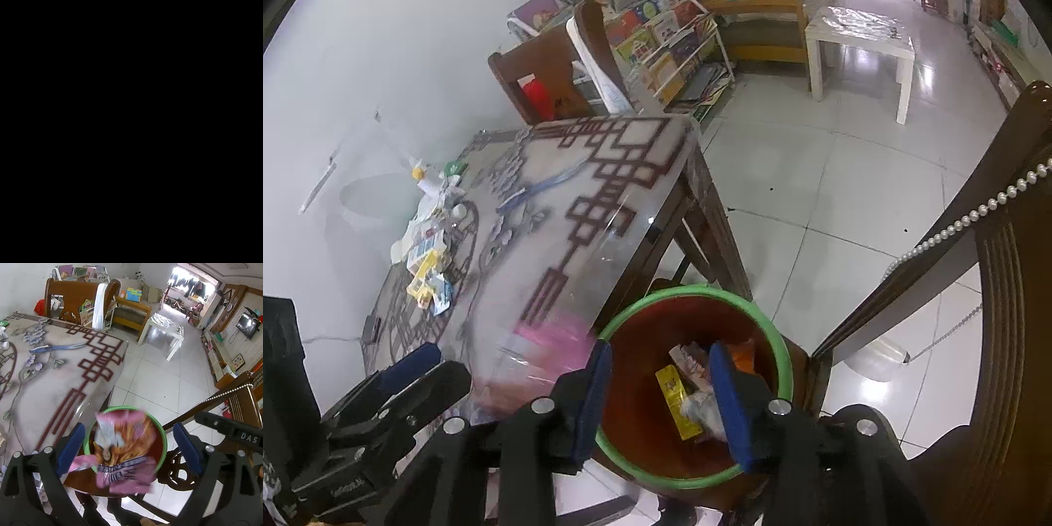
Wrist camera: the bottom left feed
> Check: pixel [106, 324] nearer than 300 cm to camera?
yes
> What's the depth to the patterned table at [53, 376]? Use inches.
approximately 11.3 in
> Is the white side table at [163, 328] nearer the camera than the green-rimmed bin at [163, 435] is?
no
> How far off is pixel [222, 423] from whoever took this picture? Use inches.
approximately 4.5 in
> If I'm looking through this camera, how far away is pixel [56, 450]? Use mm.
approximately 69 mm
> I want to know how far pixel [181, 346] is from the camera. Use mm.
approximately 2186 mm
